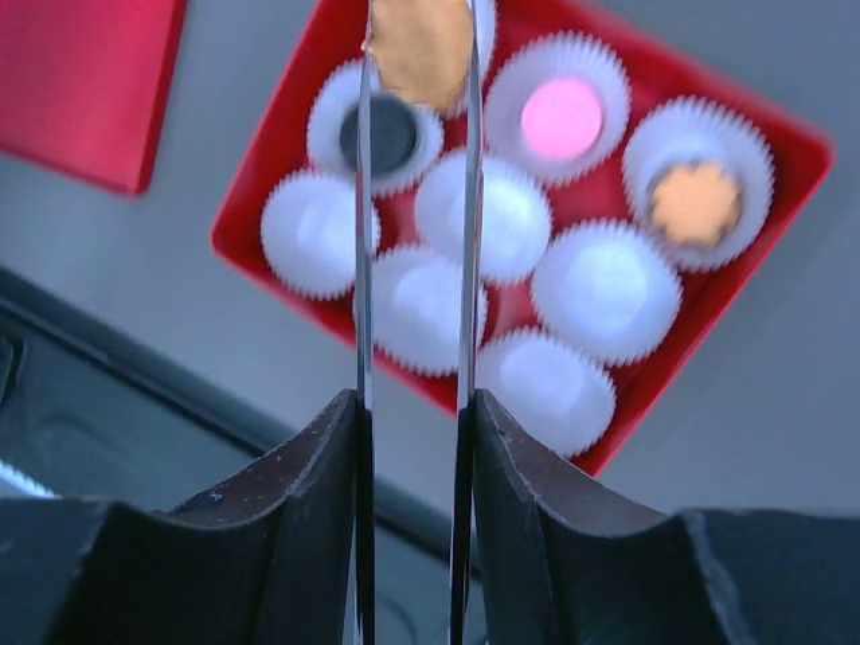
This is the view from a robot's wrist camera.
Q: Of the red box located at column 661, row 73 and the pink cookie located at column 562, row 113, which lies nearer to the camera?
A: the red box
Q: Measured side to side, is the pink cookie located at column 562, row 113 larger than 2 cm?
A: yep
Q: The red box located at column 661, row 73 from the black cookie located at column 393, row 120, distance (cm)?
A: ~14.4 cm
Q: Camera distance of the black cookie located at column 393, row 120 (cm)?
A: ~30.6 cm
